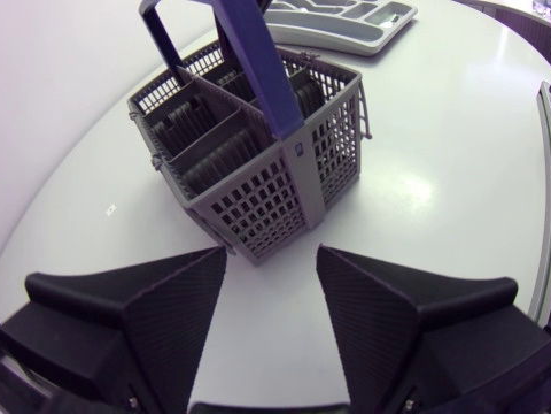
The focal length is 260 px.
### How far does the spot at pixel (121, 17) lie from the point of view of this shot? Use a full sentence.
Looking through the camera, the spot at pixel (121, 17) is about 46.0cm away.

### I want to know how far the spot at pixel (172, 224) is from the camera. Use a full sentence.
In camera coordinates, the spot at pixel (172, 224) has a depth of 29.1cm.

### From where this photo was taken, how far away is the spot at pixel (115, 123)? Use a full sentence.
The estimated depth of the spot at pixel (115, 123) from the camera is 49.7cm.

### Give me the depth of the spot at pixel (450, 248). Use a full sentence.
The camera sees the spot at pixel (450, 248) at a depth of 19.2cm.

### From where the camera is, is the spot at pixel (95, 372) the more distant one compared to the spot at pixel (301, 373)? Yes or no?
no

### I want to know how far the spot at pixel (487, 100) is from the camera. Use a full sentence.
Along the camera's viewing axis, the spot at pixel (487, 100) is 25.7cm out.

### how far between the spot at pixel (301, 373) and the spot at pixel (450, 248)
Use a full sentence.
A straight line from the spot at pixel (301, 373) to the spot at pixel (450, 248) would be 16.4cm long.

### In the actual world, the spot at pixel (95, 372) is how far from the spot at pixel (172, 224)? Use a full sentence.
The spot at pixel (95, 372) and the spot at pixel (172, 224) sit about 27.7cm from each other.

